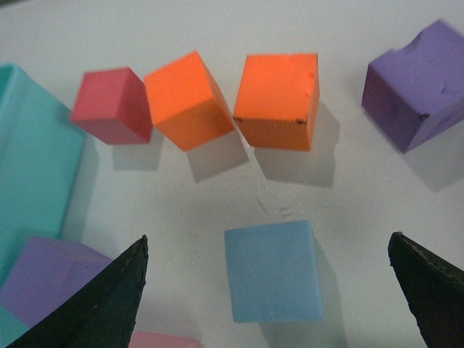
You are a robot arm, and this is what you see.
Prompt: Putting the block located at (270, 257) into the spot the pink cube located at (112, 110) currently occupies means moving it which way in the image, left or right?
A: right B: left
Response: B

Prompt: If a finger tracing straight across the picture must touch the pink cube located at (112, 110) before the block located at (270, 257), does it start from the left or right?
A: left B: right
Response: A

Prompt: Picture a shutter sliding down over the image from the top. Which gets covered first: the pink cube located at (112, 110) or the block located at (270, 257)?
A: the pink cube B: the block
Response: A

